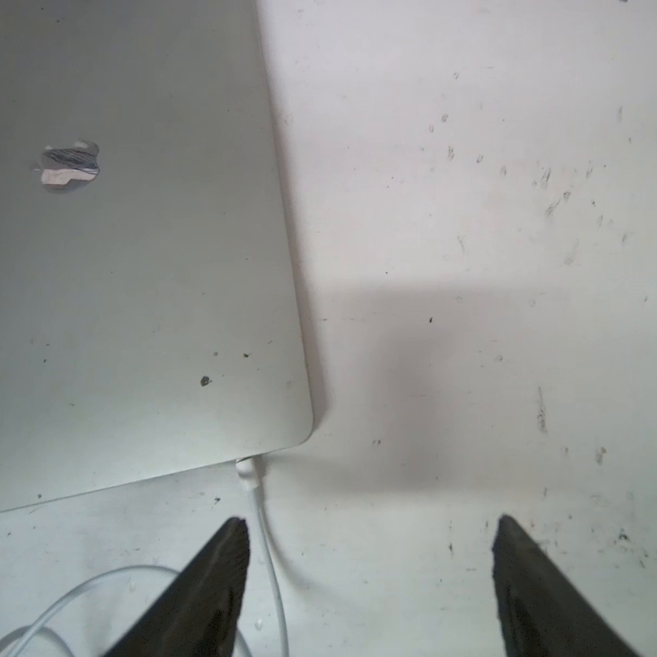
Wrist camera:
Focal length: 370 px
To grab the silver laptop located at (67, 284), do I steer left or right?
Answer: Looks like left.
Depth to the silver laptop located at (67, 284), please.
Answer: Roughly 7.0 inches from the viewpoint.
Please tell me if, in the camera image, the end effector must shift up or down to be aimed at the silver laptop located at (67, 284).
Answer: Up from the camera's view.
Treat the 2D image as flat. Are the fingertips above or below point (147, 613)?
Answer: The fingertips appear above point (147, 613) in the 2D image.
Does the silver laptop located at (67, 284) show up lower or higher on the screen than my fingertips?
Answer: The silver laptop located at (67, 284) is higher in the image.
